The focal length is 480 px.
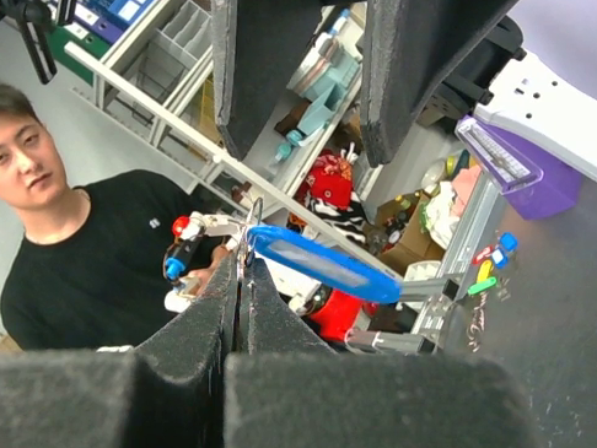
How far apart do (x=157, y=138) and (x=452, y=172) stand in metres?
1.484

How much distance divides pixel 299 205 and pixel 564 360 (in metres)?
1.506

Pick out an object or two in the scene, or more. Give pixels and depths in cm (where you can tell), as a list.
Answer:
- keys [318,262]: 13.7 cm
- keyring [256,214]

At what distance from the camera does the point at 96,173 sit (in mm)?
2333

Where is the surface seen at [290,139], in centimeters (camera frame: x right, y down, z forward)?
(-4.3, -43.2, 244.8)

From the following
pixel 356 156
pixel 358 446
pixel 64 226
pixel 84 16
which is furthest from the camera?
pixel 356 156

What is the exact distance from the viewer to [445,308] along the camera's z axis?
34.02 inches

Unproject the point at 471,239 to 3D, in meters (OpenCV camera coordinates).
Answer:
(0.324, 0.029, 0.934)

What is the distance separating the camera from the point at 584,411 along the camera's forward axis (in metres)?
0.558

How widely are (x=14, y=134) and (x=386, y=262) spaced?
1.728m

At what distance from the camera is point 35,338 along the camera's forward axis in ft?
2.970

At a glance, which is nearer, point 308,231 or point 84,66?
point 84,66

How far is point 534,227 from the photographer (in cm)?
80.4

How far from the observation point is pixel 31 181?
850 mm

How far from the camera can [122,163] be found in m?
2.368

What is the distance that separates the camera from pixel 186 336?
0.276 feet

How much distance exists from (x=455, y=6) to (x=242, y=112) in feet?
0.213

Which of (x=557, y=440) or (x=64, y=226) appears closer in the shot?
(x=557, y=440)
